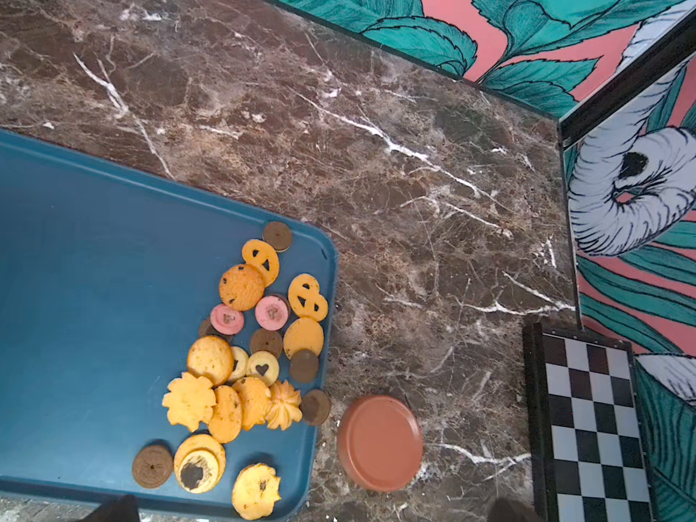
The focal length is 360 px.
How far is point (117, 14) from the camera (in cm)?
39.9
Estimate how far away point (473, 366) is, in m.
0.416
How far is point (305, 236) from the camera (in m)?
0.392
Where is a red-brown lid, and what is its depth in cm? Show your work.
Location: (381, 443)
Opposite edges: (336, 443), (423, 443)
Span in pixels = 423 - 336 = 87 px
Actual span: about 8.6 cm
Distance = focal length * actual span / span in pixels = 360 * 8.6 / 87 = 35.6 cm
